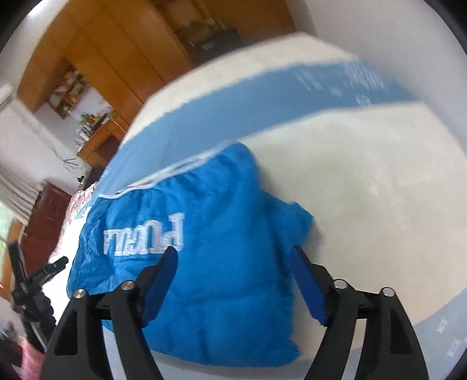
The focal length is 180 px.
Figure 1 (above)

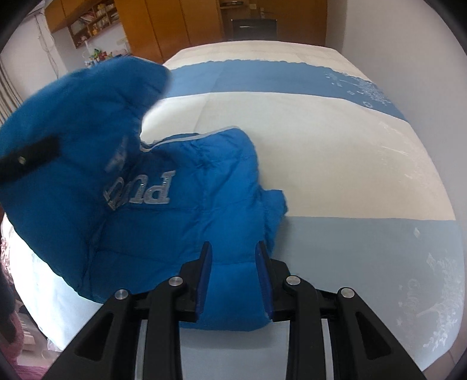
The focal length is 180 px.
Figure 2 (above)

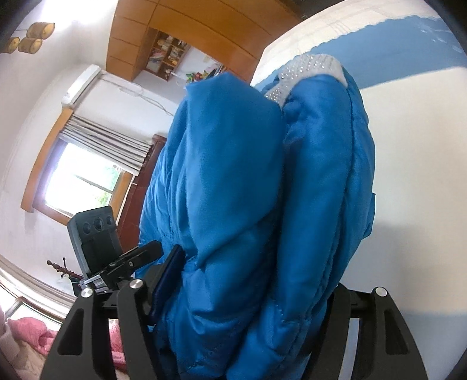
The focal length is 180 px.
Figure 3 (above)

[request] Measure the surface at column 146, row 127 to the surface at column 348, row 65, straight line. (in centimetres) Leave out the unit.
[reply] 279.4
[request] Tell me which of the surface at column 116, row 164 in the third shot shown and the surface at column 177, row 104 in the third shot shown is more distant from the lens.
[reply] surface at column 177, row 104 in the third shot shown
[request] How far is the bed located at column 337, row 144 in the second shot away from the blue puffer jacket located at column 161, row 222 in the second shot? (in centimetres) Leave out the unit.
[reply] 35.2
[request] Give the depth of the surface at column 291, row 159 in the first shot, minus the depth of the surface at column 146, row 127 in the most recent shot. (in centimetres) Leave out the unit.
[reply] -222.9
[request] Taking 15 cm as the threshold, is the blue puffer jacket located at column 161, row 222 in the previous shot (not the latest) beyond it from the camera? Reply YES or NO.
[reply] YES.
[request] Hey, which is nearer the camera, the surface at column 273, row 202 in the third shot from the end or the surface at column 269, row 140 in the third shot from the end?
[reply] surface at column 273, row 202 in the third shot from the end
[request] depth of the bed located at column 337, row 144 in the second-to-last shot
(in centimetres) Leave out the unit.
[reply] 32.7
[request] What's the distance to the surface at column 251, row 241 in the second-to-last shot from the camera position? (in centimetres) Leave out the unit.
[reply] 17.2
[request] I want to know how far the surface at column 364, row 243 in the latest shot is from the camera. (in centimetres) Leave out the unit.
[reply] 18.0
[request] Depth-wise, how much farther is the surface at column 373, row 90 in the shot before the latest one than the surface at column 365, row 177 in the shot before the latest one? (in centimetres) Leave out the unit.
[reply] 21.6
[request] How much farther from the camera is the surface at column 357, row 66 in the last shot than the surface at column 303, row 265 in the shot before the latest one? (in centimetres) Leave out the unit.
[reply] 6.9
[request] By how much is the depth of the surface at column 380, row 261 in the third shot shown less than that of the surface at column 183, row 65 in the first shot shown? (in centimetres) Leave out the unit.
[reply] 136.1
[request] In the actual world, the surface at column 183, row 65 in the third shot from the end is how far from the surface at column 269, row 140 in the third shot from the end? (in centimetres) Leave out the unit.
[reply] 179.7
